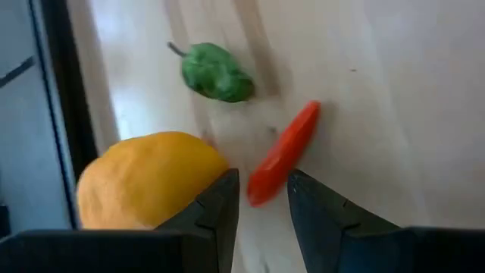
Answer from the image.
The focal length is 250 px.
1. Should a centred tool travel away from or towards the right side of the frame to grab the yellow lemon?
Away from.
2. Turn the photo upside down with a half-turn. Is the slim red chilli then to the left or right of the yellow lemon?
Left.
